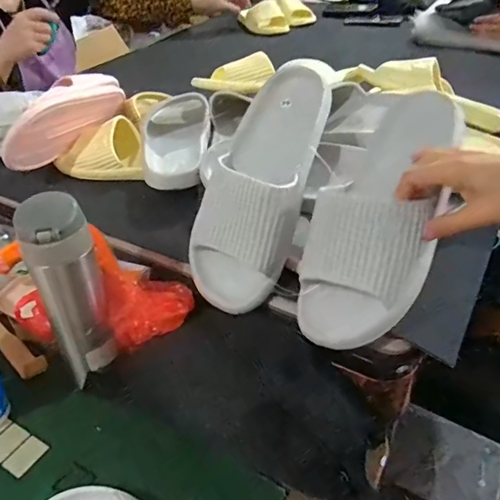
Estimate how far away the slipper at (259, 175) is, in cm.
52.1
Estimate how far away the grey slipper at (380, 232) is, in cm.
47.1
